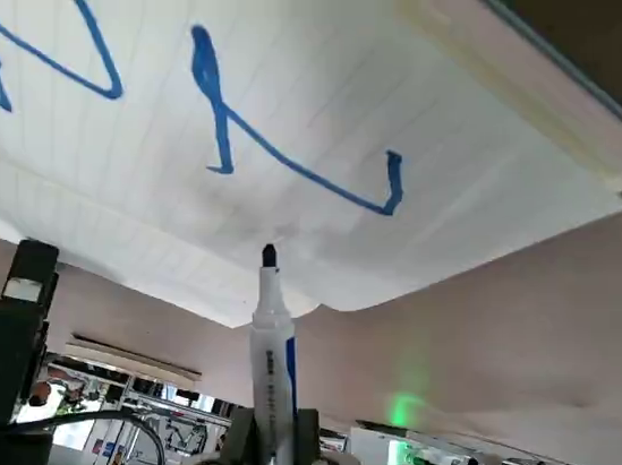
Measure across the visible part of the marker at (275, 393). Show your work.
Real size ≈ 1.3 cm
Edge pixels: (254, 394), (295, 393)
Apparent size = √((295 - 254)² + (394 - 393)²) = 41 px
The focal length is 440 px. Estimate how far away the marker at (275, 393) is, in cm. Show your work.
Depth = focal length · real size / apparent size = 440 · 1.3 / 41 = 14.0 cm
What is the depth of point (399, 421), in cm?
67.1
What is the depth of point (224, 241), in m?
0.176
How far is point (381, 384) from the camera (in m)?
0.419
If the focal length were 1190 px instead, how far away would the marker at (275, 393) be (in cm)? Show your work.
Depth = focal length · real size / apparent size = 1190 · 1.3 / 41 = 37.7 cm
